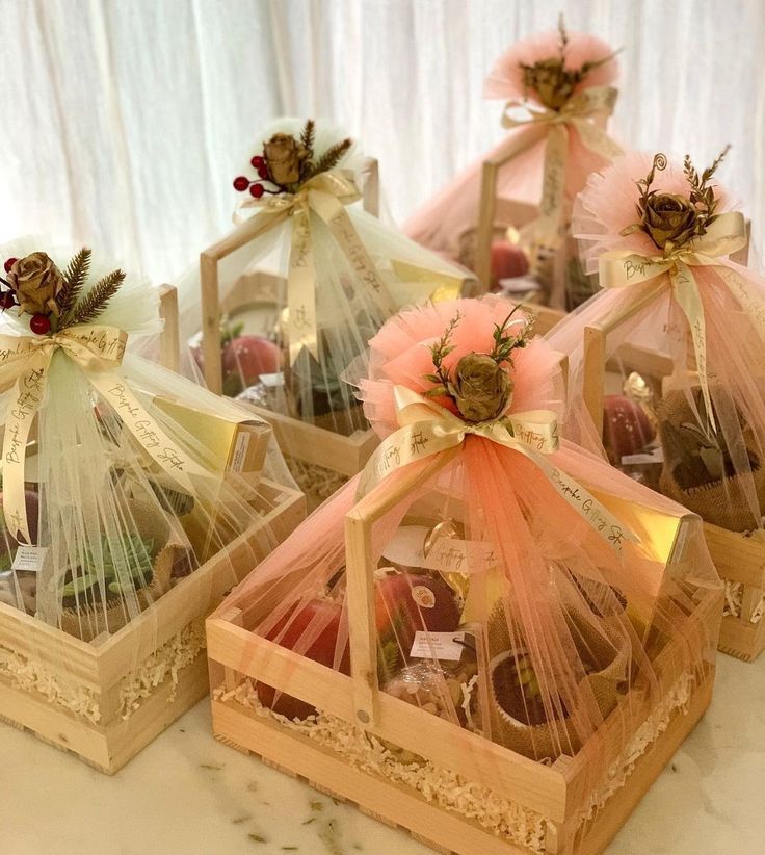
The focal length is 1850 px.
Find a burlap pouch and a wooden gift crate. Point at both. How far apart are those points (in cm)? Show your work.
Burlap pouch: at (559, 727), depth ≈ 117.5 cm
Wooden gift crate: at (290, 433), depth ≈ 148.2 cm
Difference in the image plane ≈ 26.4 cm
Depth difference = 148.2 - 117.5 = 30.7 cm
Distance = sqrt(difference in the image plane^2 + depth difference^2) = sqrt(26.4^2 + 30.7^2) = 40.5 cm
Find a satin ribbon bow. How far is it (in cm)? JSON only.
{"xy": [518, 438], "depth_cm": 117.4}
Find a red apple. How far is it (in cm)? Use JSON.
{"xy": [313, 652], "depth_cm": 125.6}
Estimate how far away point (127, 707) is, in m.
1.275
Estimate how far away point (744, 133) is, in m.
1.865
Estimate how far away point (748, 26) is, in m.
1.798
